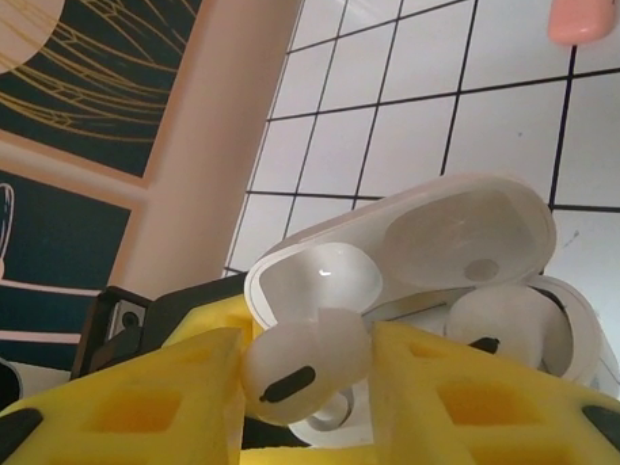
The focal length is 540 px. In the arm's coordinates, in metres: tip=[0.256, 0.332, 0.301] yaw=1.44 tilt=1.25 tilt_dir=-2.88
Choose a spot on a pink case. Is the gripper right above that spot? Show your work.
Pink case: at (584, 6)
Going straight down, the gripper lands at: (309, 353)
Gap right in the image ≈ 0.011 m
Gap up in the image ≈ 0.284 m
Image right, in the arm's axes = (cos(yaw), sin(yaw)) = (cos(1.44), sin(1.44)) = (0.130, 0.991)
Image up, in the arm's axes = (-sin(yaw), cos(yaw)) = (-0.991, 0.130)
Move = gap right × image right + gap up × image up = 0.011 × (0.130, 0.991) + 0.284 × (-0.991, 0.130) = (-0.280, 0.048) m
Target = tip + move = (0.256, 0.332) + (-0.280, 0.048) = (-0.024, 0.380) m
Length of the move = √((-0.280)² + 0.048²) = 0.284 m
Lined up (within 0.02 m)? 0.284 ≥ 0.02, so no
